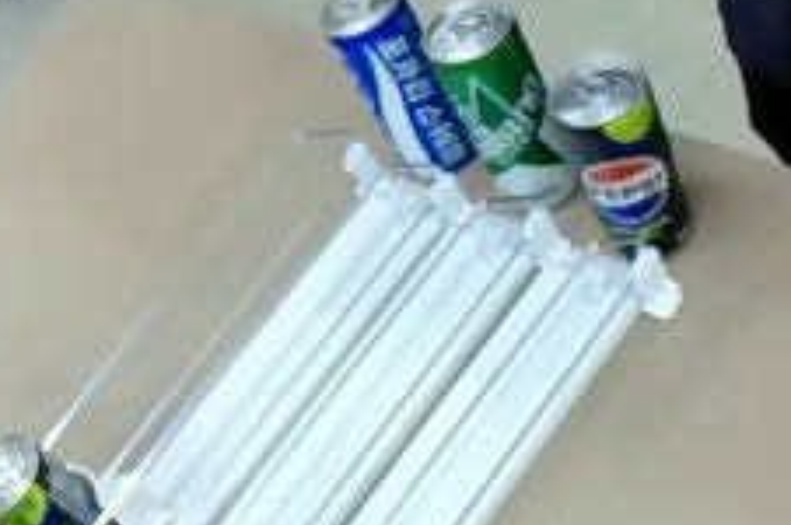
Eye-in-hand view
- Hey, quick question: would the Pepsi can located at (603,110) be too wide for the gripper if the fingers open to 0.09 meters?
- No
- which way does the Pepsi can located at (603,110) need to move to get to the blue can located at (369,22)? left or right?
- Left
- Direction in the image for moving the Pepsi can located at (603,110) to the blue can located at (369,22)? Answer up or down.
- Up
